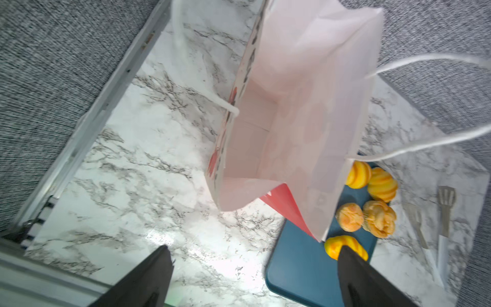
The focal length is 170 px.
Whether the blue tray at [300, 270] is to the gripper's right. yep
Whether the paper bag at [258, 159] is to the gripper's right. yep
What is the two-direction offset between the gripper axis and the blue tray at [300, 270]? 12.0 centimeters to the right, then 32.1 centimeters down
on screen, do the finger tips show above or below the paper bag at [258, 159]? below
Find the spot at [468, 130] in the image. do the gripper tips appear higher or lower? lower
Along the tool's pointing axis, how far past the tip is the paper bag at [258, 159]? 27.9 centimeters
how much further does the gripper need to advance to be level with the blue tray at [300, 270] 18.7 centimeters
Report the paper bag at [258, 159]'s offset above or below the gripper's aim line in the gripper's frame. 9.1 centimeters down
